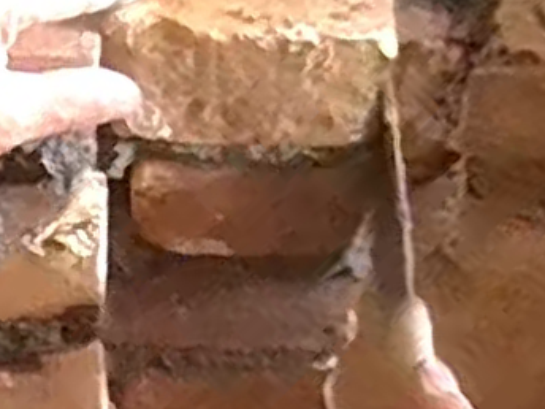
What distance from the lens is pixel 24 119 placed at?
391mm

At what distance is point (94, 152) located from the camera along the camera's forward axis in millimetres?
453

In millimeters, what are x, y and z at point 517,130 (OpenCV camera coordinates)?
(178, -53, 815)

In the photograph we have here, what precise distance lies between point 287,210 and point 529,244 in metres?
0.29

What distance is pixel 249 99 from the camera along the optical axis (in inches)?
17.62

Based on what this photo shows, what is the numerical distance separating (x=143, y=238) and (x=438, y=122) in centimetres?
22.9

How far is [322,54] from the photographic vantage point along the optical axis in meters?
0.44

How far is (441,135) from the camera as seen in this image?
65.0 cm

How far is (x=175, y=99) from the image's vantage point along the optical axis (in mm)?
443

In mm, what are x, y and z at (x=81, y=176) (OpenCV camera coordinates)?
(-81, -12, 445)

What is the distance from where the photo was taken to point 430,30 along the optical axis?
23.90 inches

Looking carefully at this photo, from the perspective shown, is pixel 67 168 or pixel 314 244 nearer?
pixel 67 168

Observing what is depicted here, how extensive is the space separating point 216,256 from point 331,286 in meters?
0.06

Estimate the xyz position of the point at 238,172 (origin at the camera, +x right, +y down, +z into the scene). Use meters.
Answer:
(-0.016, -0.014, 0.473)

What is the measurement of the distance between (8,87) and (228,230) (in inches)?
5.76

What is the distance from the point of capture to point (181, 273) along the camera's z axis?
1.675 ft

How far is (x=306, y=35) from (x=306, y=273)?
133 mm

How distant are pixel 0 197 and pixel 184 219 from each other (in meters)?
0.09

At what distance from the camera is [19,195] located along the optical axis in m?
0.45
